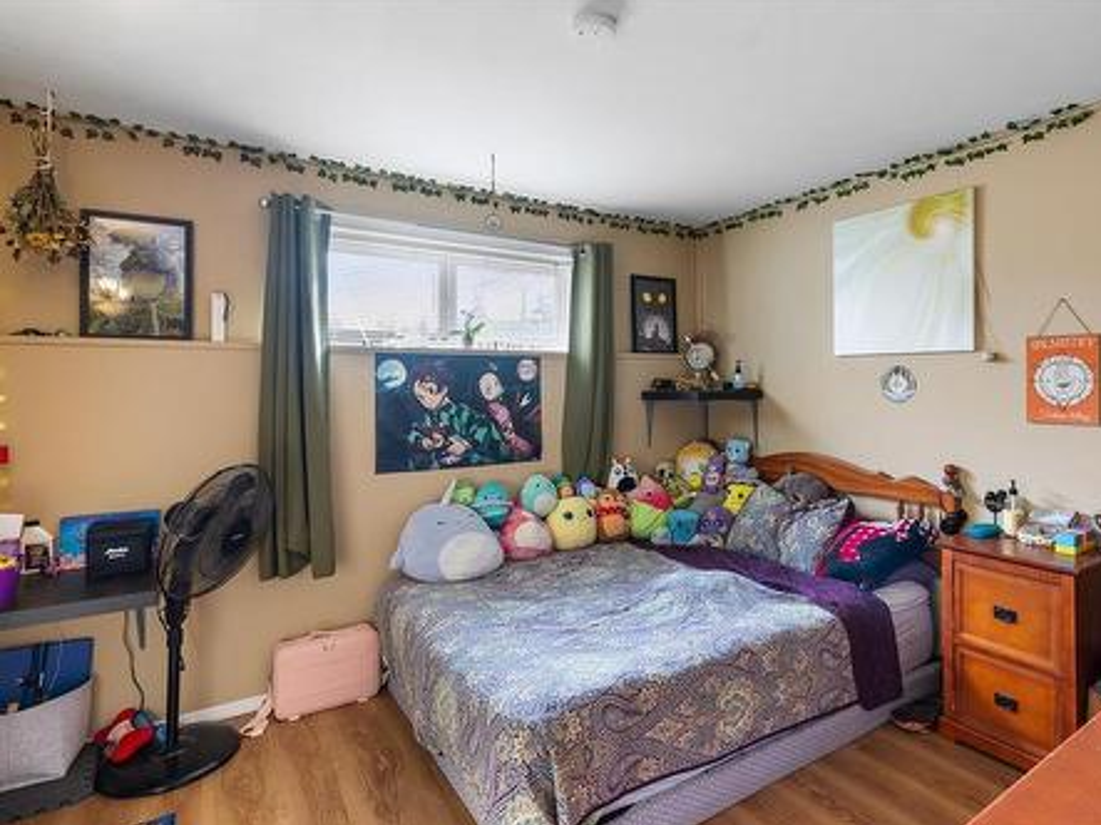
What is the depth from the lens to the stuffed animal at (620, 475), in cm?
371.9
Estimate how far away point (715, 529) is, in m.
3.418
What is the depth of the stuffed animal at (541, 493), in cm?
339.3
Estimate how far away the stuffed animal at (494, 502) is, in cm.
326.6
